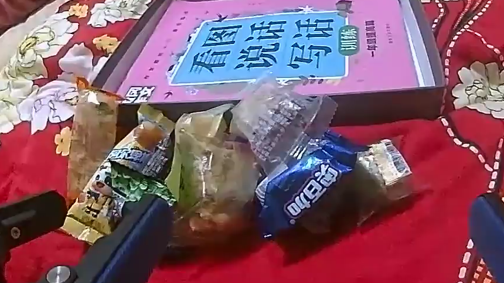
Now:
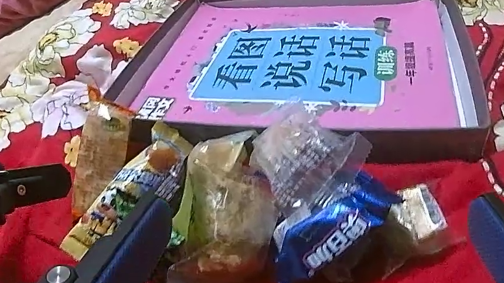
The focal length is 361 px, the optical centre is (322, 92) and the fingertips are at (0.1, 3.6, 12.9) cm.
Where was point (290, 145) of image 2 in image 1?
[265, 108]
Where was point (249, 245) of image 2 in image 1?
[235, 203]
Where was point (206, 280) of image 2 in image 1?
[197, 239]
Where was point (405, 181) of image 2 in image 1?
[371, 138]
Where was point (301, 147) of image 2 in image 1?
[275, 108]
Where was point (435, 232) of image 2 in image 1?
[400, 179]
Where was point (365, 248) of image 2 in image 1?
[339, 196]
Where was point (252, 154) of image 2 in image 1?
[231, 121]
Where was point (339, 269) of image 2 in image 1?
[317, 218]
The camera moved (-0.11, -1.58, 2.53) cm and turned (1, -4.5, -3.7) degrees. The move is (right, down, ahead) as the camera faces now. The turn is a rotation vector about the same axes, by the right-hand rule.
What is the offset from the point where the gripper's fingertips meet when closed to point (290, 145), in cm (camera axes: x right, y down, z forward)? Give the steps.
In image 1: (265, 108)
Lens distortion: small
Corrected for the turn = (265, 108) rotated by (-1, 4.5, 3.7) degrees = (293, 111)
Parallax in y = 111 - 145 = -34 px
Pixels from centre = 111 - 92 = 19 px
Depth = (focal length * move down - pixels from centre * move ahead) / parallax = (361 * (-1.58) - 19 * 2.53) / (-34) = (-570.38 - 48.07) / (-34) = -618.45 / (-34) = 18.2 cm
Right of the camera = (x - centre x) * depth / focal length = (290 - 322) * 18.2 / 361 = -1.6 cm
Down from the camera = (y - centre y) * depth / focal length = (145 - 92) * 18.2 / 361 = 2.7 cm
From the fingertips = (right, down, depth) - fingertips = (-1.6, 2.7, 18.2) - (0.1, 3.6, 12.9) = (-1.7, -0.9, 5.3) cm
If I closed now, would that point be between the fingertips? no
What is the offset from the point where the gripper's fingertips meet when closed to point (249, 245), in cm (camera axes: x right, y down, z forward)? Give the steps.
In image 1: (235, 203)
Lens distortion: too large to triangulate
Estimated depth: about 17.3 cm
Right of the camera: about -3.8 cm
Down from the camera: about 7.9 cm
From the fingertips = (right, down, depth) - fingertips = (-3.8, 7.9, 17.3) - (0.1, 3.6, 12.9) = (-3.9, 4.3, 4.4) cm
If I closed now, would that point be between the fingertips? no
